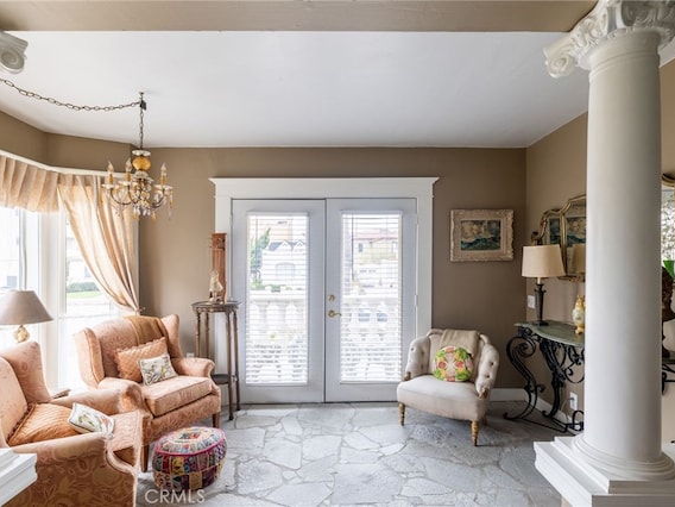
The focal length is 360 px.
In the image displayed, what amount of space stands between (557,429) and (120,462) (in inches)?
134

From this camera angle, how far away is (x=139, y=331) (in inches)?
124

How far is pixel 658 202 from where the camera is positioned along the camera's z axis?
1.23 meters

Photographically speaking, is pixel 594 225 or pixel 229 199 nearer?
pixel 594 225

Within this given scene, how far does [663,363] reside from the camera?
7.01 ft

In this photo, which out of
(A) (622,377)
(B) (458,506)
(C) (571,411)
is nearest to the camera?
(A) (622,377)

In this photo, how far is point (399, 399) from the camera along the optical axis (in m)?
3.23

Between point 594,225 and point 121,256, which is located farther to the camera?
point 121,256

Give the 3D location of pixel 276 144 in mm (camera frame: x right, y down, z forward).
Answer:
(-637, -1119, 3671)

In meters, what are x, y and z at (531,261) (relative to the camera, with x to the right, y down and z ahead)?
(1.64, 0.07, 3.12)

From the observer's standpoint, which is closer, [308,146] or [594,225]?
[594,225]

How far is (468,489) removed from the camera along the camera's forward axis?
7.85 feet

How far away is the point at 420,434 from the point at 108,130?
12.7 feet

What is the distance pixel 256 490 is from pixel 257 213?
240cm

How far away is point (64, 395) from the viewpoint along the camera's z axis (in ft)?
8.30

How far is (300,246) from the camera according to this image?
12.1 ft

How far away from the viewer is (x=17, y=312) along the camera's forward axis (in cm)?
239

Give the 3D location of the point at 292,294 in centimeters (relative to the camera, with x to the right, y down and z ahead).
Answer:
(-47, 42, 369)

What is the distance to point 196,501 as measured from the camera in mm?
2189

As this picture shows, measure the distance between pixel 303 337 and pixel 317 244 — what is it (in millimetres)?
972

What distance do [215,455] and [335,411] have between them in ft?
4.96

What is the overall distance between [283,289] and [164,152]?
190 cm

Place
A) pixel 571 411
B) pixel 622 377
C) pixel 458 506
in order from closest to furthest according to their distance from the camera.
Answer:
pixel 622 377
pixel 458 506
pixel 571 411
